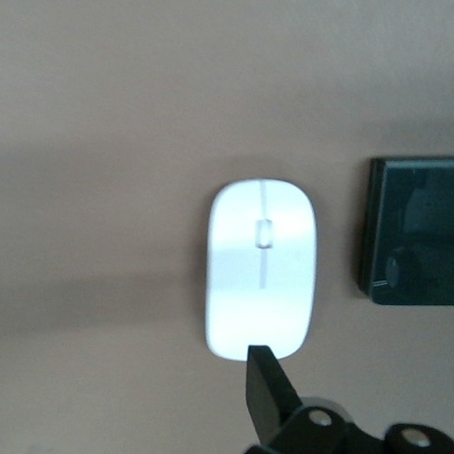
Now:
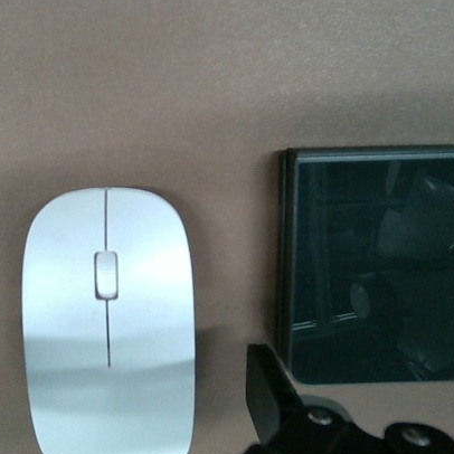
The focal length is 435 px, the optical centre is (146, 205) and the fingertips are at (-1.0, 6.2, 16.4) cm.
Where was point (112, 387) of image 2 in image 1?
[262, 299]
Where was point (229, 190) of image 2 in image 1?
[337, 182]
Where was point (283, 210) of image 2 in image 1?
[372, 196]
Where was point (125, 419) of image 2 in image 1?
[268, 319]
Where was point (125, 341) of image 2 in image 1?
[272, 273]
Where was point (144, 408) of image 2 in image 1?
[280, 313]
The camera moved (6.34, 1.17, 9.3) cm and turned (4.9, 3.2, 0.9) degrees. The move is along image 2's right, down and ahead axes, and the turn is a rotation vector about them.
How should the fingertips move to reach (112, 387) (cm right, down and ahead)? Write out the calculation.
Same point in image 1: (262, 299)
Lens distortion: small
With the camera's turn undone = (262, 299) rotated by (-4.9, -3.2, -0.9) degrees = (240, 336)
Shift in x = 240 − 112 = 128 px
Pixels from centre = 240 − 146 = 94 px
Depth = (focal length × move right − pixels from centre × move ahead) ÷ shift = (435 × 6.34 − 94 × 9.3) ÷ 128 = (2757.9 − 874.2) ÷ 128 = 1883.7 ÷ 128 = 14.7 cm
Right of the camera = (x − centre x) × depth ÷ focal length = (112 − 146) × 14.7 ÷ 435 = -1.1 cm
Down from the camera = (y − centre y) × depth ÷ focal length = (387 − 205) × 14.7 ÷ 435 = 6.2 cm
Offset = (right, down, depth) − fingertips = (-1.1, 6.2, 14.7) − (-1.0, 6.2, 16.4) = (-0.1, 0.0, -1.7) cm
Would closing now pinch that exact spot? yes
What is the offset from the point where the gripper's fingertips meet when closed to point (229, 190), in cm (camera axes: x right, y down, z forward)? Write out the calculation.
Same point in image 1: (337, 182)
Lens distortion: small
With the camera's turn undone = (337, 182) rotated by (-4.9, -3.2, -0.9) degrees = (308, 217)
Shift in x = 308 − 229 = 79 px
Pixels from centre = 308 − 146 = 162 px
Depth = (focal length × move right − pixels from centre × move ahead) ÷ shift = (435 × 6.34 − 162 × 9.3) ÷ 79 = (2757.9 − 1506.6) ÷ 79 = 1251.3 ÷ 79 = 15.8 cm
Right of the camera = (x − centre x) × depth ÷ focal length = (229 − 146) × 15.8 ÷ 435 = 3.0 cm
Down from the camera = (y − centre y) × depth ÷ focal length = (190 − 205) × 15.8 ÷ 435 = -0.5 cm
Offset = (right, down, depth) − fingertips = (3.0, -0.5, 15.8) − (-1.0, 6.2, 16.4) = (4.0, -6.7, -0.6) cm
Would closing now pinch that exact spot? no
